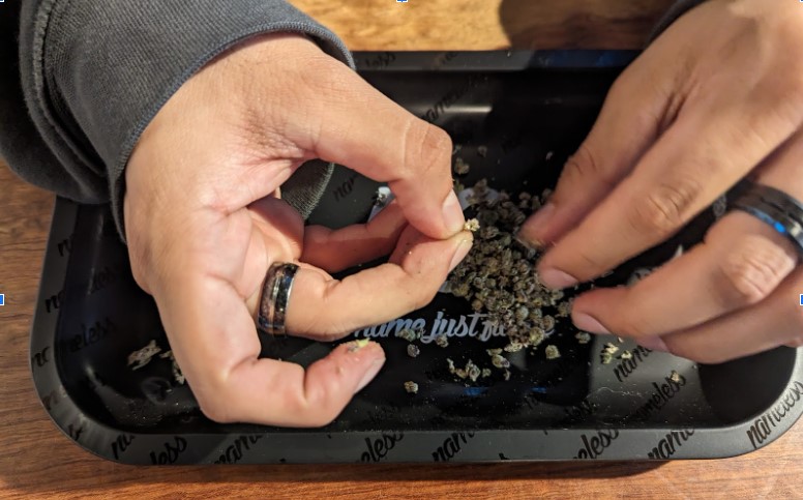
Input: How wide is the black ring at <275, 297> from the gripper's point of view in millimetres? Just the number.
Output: 8
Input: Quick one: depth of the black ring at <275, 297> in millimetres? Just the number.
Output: 224
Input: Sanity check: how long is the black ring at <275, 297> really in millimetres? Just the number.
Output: 21
